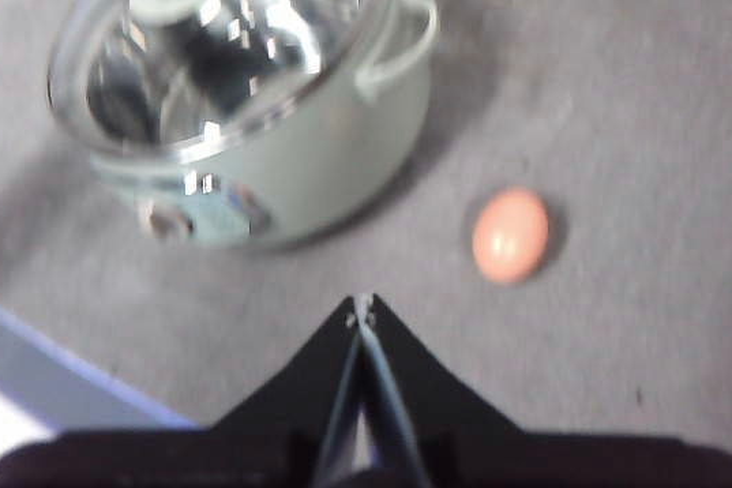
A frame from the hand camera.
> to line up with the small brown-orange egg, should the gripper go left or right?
right
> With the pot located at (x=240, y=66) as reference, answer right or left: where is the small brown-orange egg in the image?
right
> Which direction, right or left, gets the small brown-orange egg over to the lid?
left
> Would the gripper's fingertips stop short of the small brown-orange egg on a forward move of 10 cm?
Yep.
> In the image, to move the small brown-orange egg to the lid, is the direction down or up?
up
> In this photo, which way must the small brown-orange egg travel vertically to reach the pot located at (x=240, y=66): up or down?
up
